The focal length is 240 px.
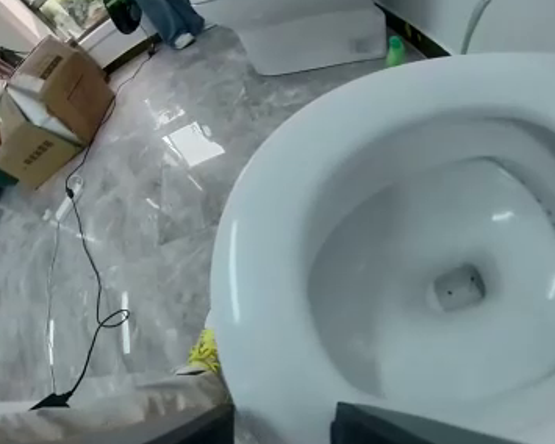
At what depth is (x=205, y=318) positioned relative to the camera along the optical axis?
60.2 cm

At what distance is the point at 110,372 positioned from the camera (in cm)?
59.8

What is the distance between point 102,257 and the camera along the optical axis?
0.833 metres

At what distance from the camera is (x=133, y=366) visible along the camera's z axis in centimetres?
58.8

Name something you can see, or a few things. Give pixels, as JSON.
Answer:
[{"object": "bowl", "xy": [469, 229]}, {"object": "toilet seat", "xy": [250, 266]}]

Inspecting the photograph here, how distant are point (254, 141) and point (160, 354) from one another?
767mm

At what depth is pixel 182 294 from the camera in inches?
25.74

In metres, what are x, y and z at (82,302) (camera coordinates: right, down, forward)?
(-0.811, 0.279, 0.768)

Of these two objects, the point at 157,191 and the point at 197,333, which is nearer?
the point at 197,333

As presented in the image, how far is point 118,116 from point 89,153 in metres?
0.291

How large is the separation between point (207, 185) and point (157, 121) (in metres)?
0.621

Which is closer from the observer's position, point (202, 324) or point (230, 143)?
point (202, 324)

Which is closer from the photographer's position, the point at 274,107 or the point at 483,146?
the point at 483,146

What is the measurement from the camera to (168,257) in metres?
0.730

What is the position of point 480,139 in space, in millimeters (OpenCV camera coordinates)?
(213, -102, 211)

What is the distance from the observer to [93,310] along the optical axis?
0.733 m

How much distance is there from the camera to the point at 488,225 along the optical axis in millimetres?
281

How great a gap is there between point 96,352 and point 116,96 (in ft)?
5.771
